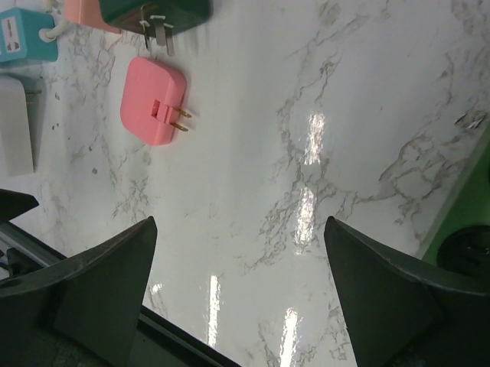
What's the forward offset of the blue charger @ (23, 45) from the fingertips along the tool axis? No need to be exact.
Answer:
23 centimetres
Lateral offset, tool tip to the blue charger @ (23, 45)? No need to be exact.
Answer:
left 23 centimetres
